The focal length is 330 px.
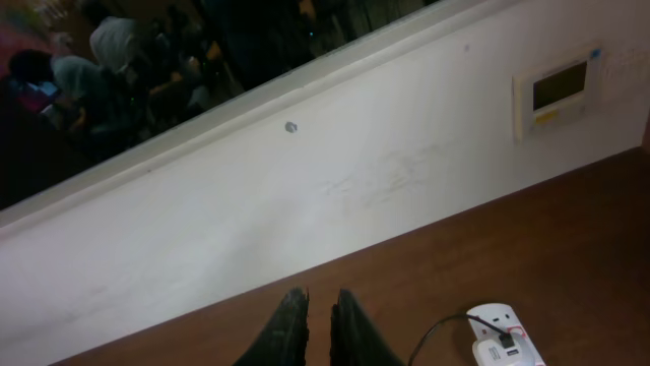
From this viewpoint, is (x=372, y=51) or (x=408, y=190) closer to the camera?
(x=372, y=51)

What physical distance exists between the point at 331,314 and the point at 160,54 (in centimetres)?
257.7

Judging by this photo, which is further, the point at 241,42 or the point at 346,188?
the point at 241,42

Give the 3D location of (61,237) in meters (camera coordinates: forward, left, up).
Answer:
(0.580, 0.463, -0.098)

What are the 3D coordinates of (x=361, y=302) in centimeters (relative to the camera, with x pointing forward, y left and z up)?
(61.9, -7.3, -22.6)

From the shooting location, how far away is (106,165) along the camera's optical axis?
0.545 m

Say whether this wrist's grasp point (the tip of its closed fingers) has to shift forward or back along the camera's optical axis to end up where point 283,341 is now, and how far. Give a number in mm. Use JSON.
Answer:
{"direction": "back", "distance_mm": 31}

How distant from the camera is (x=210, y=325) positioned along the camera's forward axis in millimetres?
716

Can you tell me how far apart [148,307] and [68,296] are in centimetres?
15.6

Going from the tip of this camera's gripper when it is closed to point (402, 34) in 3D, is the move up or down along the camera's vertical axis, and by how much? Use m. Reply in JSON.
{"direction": "up", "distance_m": 0.235}

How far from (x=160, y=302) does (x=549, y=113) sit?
85.1cm

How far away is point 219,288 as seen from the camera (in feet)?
2.397

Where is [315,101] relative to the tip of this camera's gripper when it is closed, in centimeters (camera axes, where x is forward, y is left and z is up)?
(38.6, 1.0, 15.2)

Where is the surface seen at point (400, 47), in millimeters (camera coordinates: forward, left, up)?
(448, -107, 183)

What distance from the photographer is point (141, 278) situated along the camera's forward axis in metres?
0.674

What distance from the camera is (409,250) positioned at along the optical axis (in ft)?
2.157

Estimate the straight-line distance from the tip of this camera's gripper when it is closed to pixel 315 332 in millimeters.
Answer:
572

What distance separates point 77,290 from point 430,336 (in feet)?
2.277

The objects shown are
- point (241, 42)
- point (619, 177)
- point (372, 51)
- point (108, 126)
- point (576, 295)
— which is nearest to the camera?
point (372, 51)

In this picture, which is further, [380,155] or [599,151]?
[599,151]

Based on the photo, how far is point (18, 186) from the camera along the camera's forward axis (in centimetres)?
119.4

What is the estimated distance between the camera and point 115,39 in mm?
2442

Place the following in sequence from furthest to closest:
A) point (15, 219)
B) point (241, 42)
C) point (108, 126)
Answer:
point (108, 126)
point (241, 42)
point (15, 219)

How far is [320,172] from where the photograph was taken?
1.850 feet

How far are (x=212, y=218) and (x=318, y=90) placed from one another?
0.302m

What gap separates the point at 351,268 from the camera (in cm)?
68.0

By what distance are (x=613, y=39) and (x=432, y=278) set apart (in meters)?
0.460
